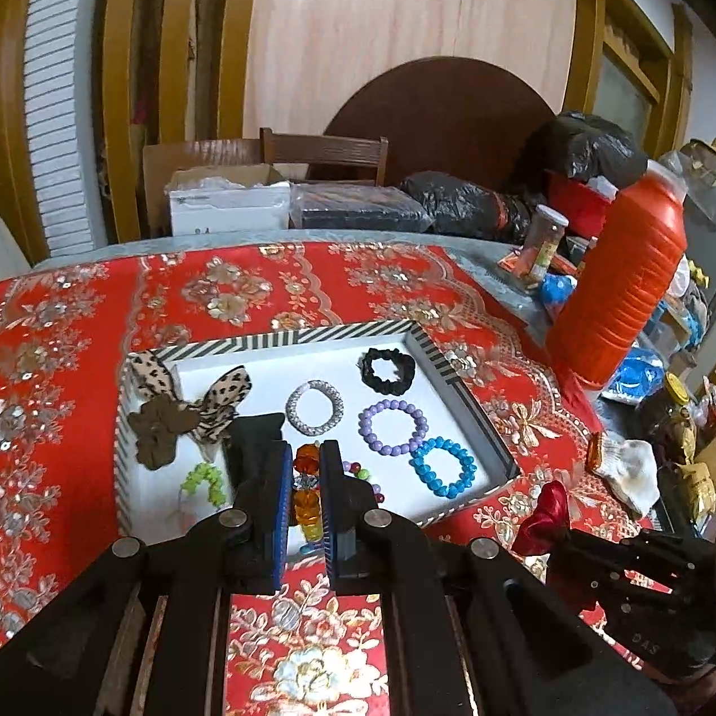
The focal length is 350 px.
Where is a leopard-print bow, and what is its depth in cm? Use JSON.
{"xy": [167, 416], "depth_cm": 27.3}
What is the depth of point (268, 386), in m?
0.353
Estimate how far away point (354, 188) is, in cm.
81.8
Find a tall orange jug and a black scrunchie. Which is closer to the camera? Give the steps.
Tall orange jug: pixel (596, 305), depth ≈ 32.6 cm
Black scrunchie: pixel (405, 363), depth ≈ 38.2 cm
Compare the depths: 32.6 < 38.2
Closer: tall orange jug
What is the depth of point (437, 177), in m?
0.827
